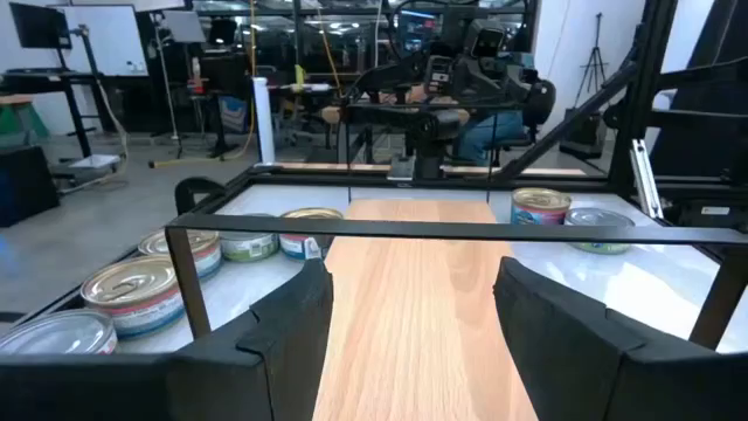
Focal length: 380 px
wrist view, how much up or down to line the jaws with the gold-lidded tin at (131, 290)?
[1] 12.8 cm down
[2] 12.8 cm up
[1] 12.8 cm down
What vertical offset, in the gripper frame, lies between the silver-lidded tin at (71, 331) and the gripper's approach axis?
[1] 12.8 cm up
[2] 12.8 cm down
[2] 12.8 cm down
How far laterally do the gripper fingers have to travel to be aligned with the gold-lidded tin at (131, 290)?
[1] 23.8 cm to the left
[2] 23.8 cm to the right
[1] 23.8 cm to the left
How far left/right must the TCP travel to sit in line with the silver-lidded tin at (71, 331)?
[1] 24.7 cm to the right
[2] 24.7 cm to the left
[2] 24.7 cm to the left
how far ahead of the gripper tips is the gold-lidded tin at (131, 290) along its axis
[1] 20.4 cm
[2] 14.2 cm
[1] 20.4 cm
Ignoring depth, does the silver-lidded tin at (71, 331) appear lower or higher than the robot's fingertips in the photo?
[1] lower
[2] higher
[1] lower
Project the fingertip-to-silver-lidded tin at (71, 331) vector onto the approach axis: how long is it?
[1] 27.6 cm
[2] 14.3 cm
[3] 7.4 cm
[2] 14.3 cm
